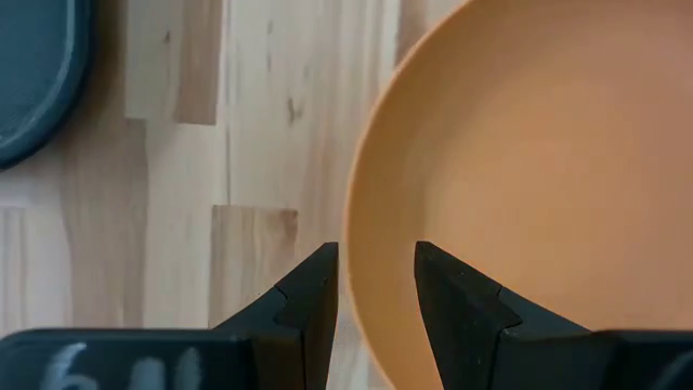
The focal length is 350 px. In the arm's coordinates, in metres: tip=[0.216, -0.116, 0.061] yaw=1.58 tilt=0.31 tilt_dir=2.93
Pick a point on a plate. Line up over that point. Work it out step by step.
Plate: at (531, 163)
Spot straight below the gripper: (363, 234)
Offset right in the image ≈ 0.096 m
Offset up in the image ≈ 0.034 m
Image right, in the arm's axes = (cos(yaw), sin(yaw)) = (cos(1.58), sin(1.58)) = (-0.009, 1.000)
Image up, in the arm's axes = (-sin(yaw), cos(yaw)) = (-1.000, -0.009)
Move = offset right × image right + offset up × image up = 0.096 × (-0.009, 1.000) + 0.034 × (-1.000, -0.009) = (-0.035, 0.096) m
New position = tip + move = (0.216, -0.116) + (-0.035, 0.096) = (0.181, -0.020) m
Length of the move = √((-0.035)² + 0.096²) = 0.102 m
Lined up before moving (within 0.02 m)? 0.102 ≥ 0.02, so no
